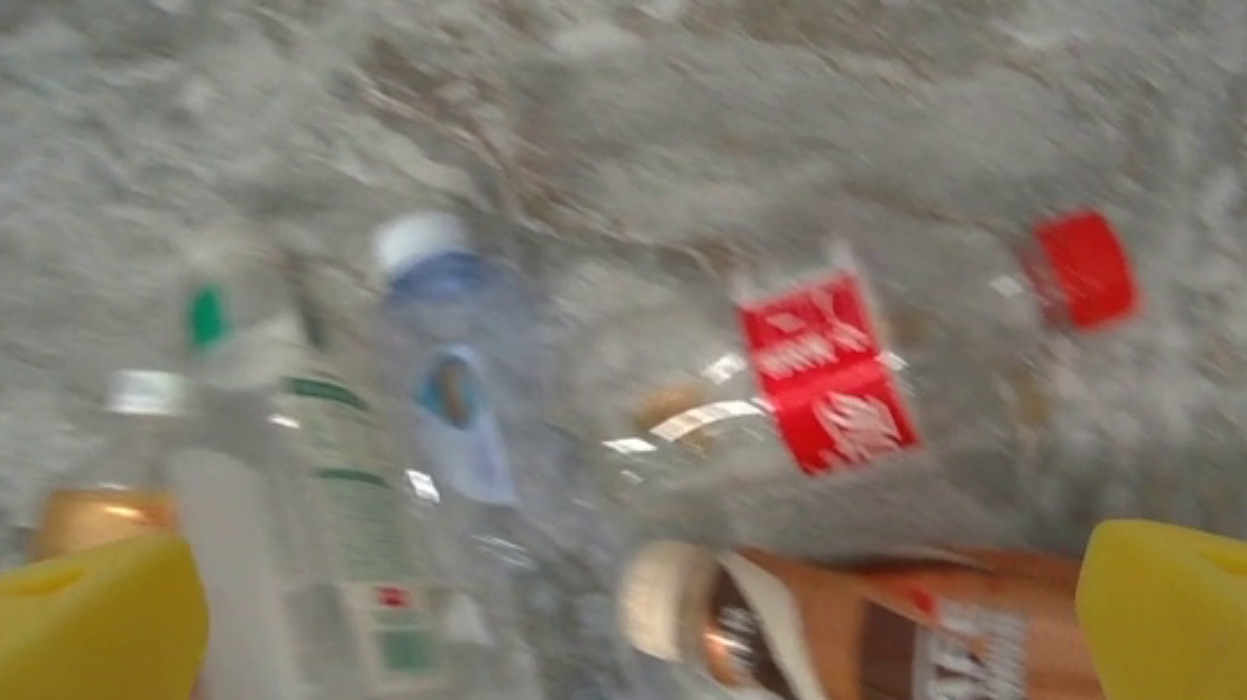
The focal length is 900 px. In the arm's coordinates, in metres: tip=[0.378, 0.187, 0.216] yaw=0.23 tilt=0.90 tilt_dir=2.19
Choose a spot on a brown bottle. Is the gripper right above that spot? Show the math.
Brown bottle: pixel (904, 659)
Where the gripper would land: (899, 573)
Error right in the picture ~ 0.000 m
Error up in the picture ~ -0.018 m
Picture right, in the arm's axes = (cos(yaw), sin(yaw)) = (cos(0.23), sin(0.23)) = (0.974, 0.228)
Picture up, in the arm's axes = (-sin(yaw), cos(yaw)) = (-0.228, 0.974)
Move = error right * picture right + error up * picture up = 0.000 * (0.974, 0.228) + (-0.018) * (-0.228, 0.974) = (0.004, -0.018) m
Goal = tip + move = (0.378, 0.187) + (0.004, -0.018) = (0.382, 0.169) m
Distance to move = sqrt(0.004**2 + (-0.018)**2) = 0.018 m
Lined up (within 0.02 m)? 0.018 < 0.02, so yes
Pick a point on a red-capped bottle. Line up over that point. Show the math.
Red-capped bottle: pixel (861, 371)
Where the gripper would land: (899, 573)
Error right in the picture ~ -0.001 m
Error up in the picture ~ 0.045 m
Picture right, in the arm's axes = (cos(yaw), sin(yaw)) = (cos(0.23), sin(0.23)) = (0.974, 0.228)
Picture up, in the arm's axes = (-sin(yaw), cos(yaw)) = (-0.228, 0.974)
Move = error right * picture right + error up * picture up = -0.001 * (0.974, 0.228) + 0.045 * (-0.228, 0.974) = (-0.011, 0.044) m
Goal = tip + move = (0.378, 0.187) + (-0.011, 0.044) = (0.367, 0.231) m
Distance to move = sqrt((-0.011)**2 + 0.044**2) = 0.045 m
Lined up before the move (within 0.02 m)? 0.045 >= 0.02, so no
